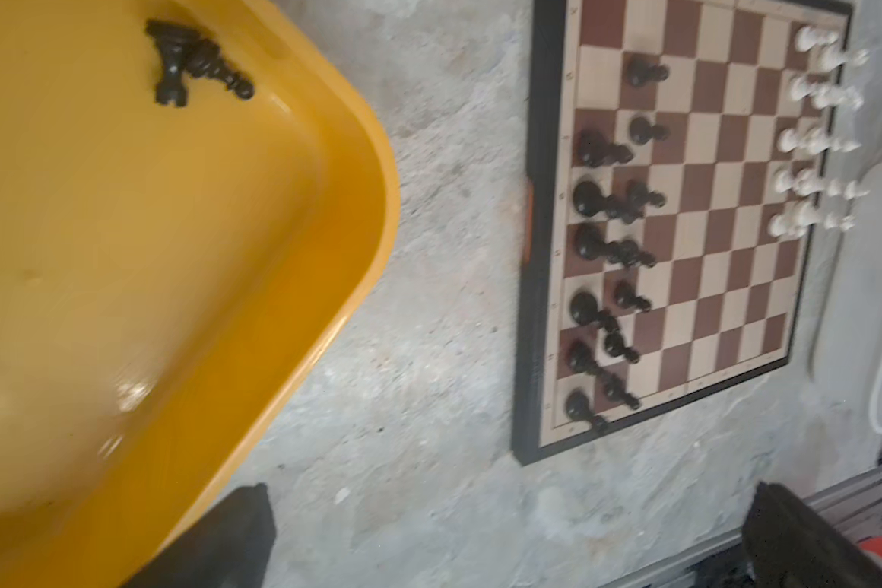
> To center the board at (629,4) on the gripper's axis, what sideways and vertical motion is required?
right by 71 millimeters, then up by 60 millimeters
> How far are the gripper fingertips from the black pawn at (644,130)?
around 248 millimeters
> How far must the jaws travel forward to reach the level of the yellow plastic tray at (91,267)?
around 110 millimeters
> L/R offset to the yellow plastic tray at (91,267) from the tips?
left by 160 millimeters
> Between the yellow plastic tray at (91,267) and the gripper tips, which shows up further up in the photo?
the yellow plastic tray at (91,267)
